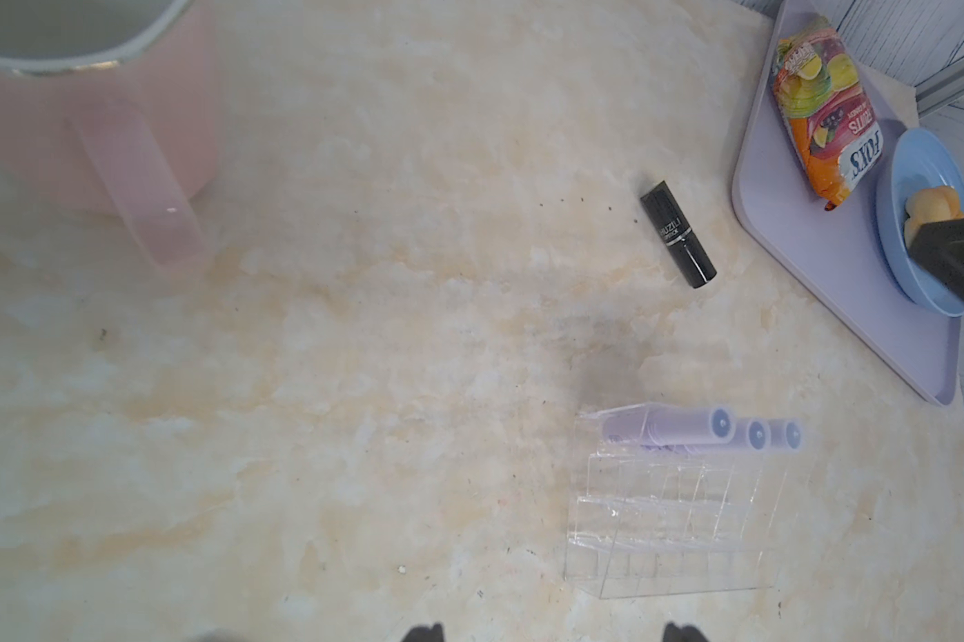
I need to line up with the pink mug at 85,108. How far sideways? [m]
Left: 0.110 metres.

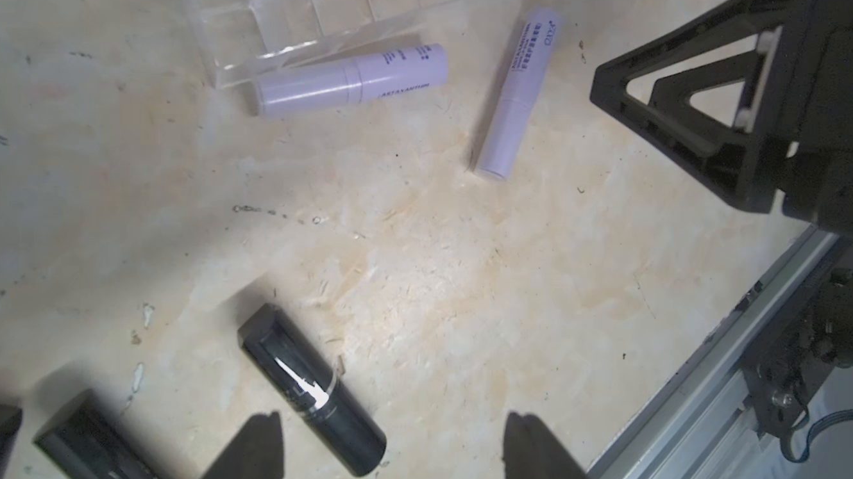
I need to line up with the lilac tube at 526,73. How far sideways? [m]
Right: 0.068 metres.

